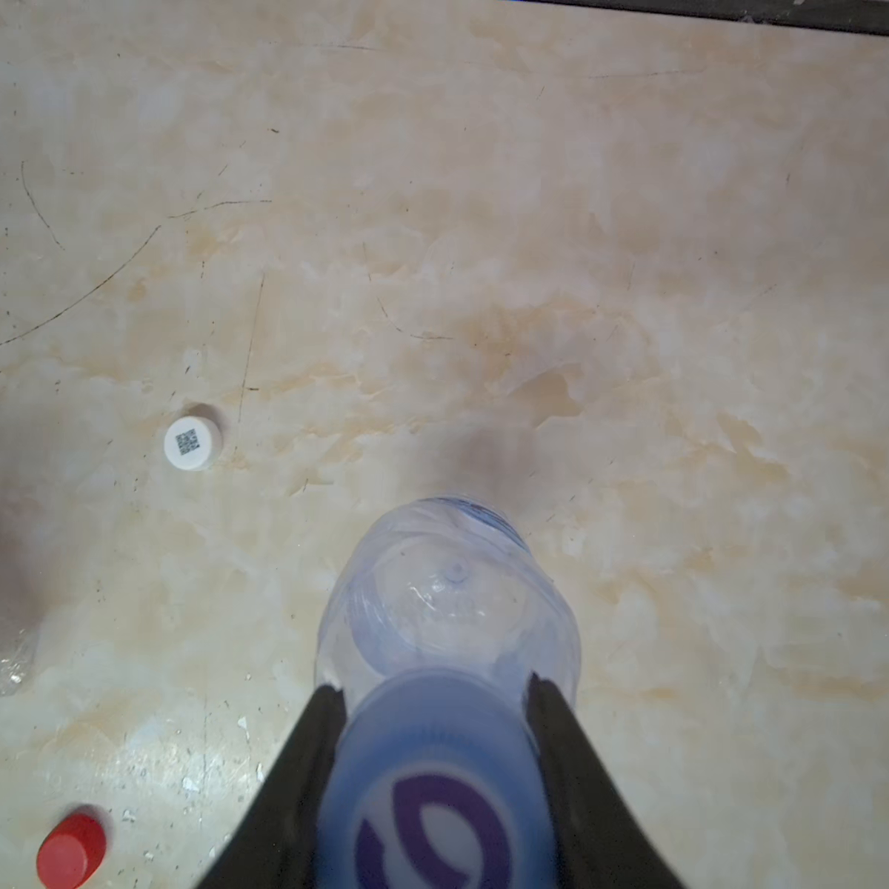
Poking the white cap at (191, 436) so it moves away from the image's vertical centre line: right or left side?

Right.

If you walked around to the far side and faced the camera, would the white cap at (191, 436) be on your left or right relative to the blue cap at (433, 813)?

Right.

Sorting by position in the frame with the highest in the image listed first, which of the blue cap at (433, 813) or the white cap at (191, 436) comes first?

The white cap.

